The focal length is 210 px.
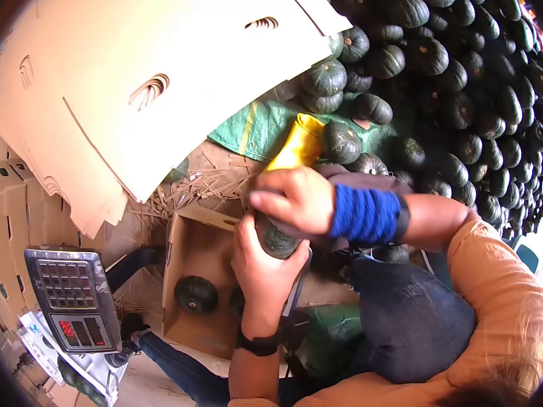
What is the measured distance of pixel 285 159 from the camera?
457 mm

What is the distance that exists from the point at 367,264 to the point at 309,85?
0.368 metres

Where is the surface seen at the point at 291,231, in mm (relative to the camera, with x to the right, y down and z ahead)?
(24, 33, 245)

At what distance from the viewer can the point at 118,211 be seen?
210 millimetres

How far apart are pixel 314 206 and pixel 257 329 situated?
171 millimetres

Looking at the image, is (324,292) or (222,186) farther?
(324,292)

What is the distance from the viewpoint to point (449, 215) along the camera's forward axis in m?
0.204

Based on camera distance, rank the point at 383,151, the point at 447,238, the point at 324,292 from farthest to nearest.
the point at 324,292 → the point at 383,151 → the point at 447,238

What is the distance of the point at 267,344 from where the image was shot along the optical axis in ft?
0.774

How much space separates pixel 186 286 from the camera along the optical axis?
390 millimetres

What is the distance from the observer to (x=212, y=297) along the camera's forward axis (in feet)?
1.336

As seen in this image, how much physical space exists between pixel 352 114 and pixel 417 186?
26.7cm

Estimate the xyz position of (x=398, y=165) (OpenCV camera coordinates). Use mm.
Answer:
(341, -100, 478)

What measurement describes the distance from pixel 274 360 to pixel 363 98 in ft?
1.767

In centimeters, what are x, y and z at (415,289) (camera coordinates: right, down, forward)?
(15.3, 9.3, 17.0)

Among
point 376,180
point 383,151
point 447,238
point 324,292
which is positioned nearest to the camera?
point 447,238

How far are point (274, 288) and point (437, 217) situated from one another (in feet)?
0.759

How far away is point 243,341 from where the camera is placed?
0.775ft

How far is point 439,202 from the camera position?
216mm

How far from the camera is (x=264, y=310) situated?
0.233 m

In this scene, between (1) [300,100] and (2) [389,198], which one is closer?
(2) [389,198]

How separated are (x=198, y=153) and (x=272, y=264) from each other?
0.370 metres

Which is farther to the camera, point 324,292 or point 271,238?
point 324,292
